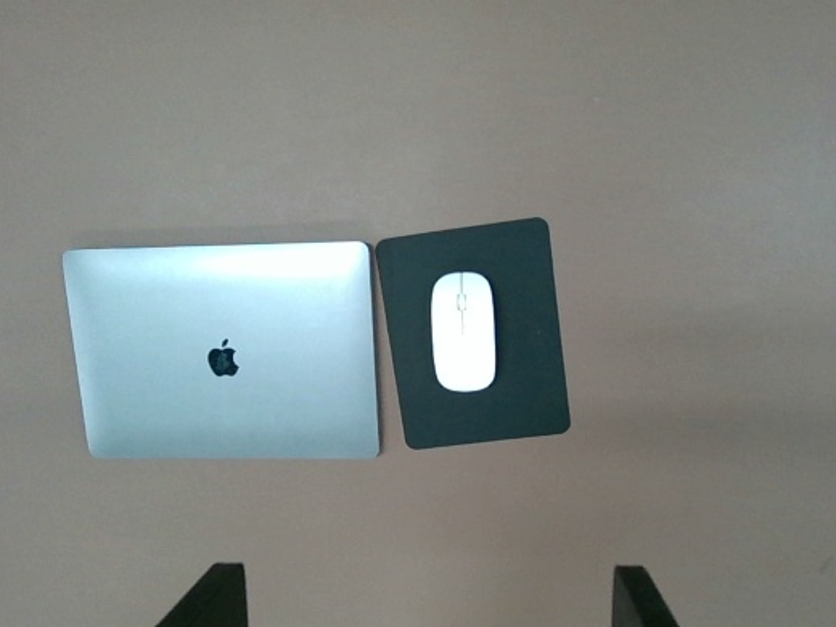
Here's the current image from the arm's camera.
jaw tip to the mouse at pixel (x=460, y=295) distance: 16.9in
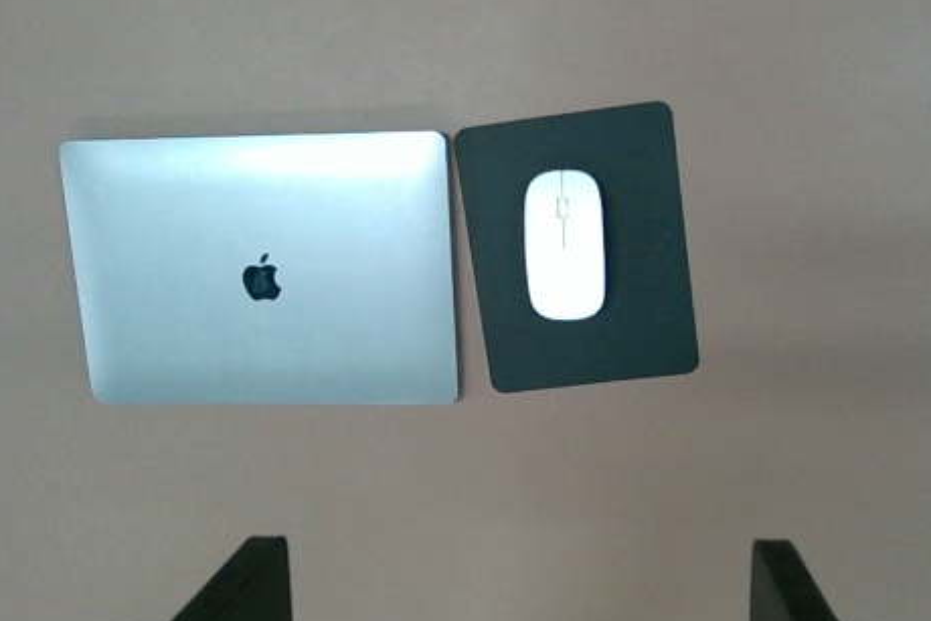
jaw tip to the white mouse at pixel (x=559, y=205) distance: 16.8in
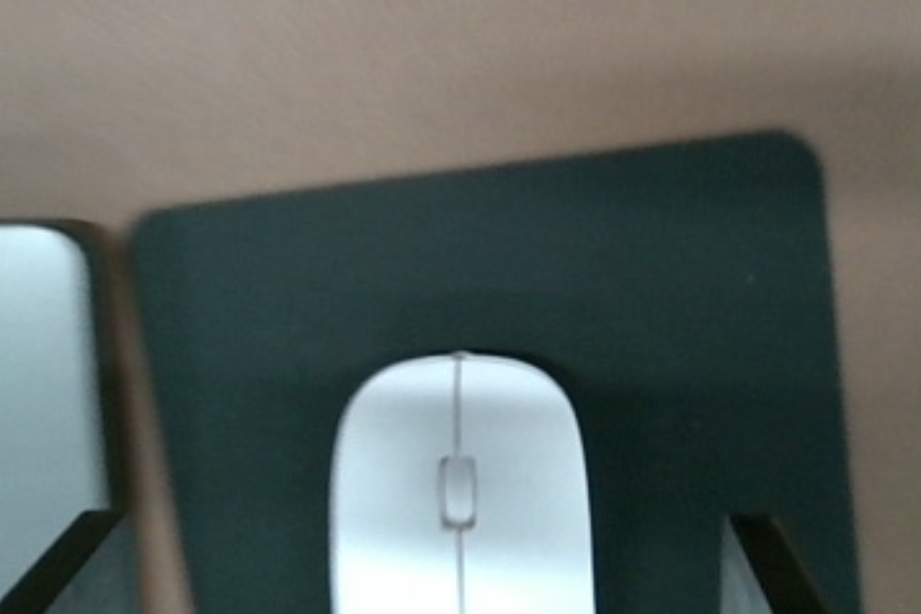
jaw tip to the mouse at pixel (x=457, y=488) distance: 2.0in
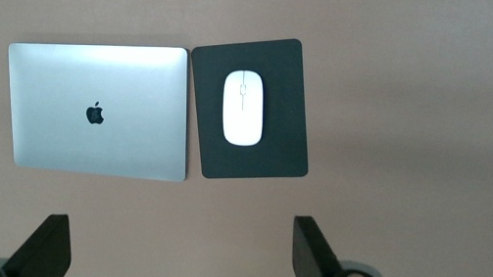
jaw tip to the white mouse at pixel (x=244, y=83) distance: 15.9in
